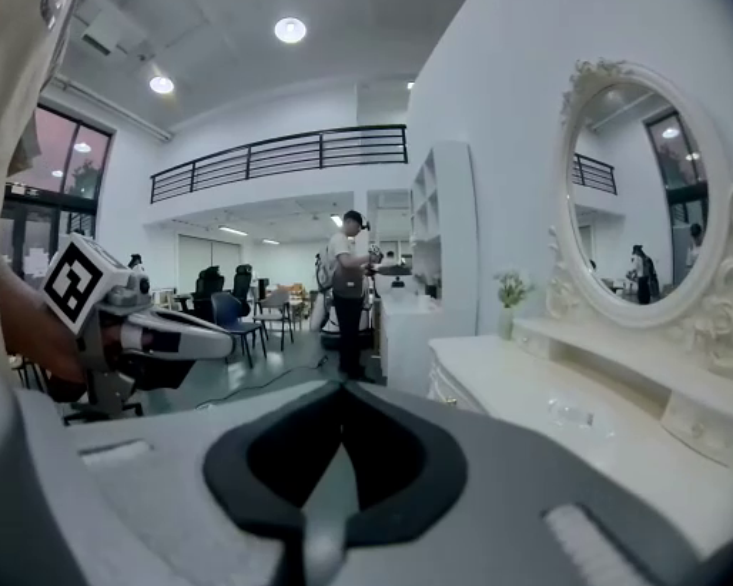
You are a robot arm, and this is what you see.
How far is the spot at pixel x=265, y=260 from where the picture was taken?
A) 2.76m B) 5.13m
B

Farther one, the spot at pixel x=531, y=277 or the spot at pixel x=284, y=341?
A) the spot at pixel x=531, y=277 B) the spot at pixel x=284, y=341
B

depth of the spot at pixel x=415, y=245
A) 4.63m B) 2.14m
B

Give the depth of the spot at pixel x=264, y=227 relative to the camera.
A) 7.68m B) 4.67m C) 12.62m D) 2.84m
B

